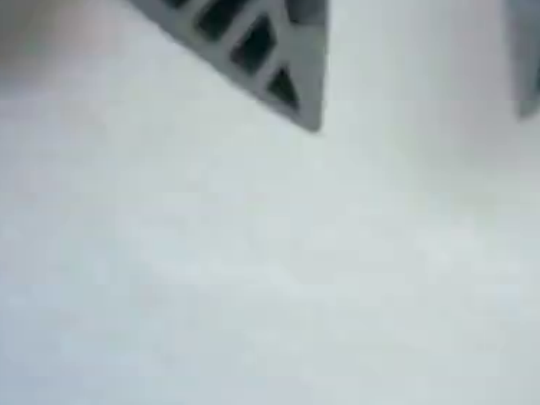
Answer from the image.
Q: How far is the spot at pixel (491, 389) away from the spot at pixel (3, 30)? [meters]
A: about 0.156 m
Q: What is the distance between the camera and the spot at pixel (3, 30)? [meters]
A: about 0.134 m
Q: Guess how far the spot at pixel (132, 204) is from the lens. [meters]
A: about 0.152 m
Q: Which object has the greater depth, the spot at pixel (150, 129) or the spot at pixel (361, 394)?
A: the spot at pixel (361, 394)
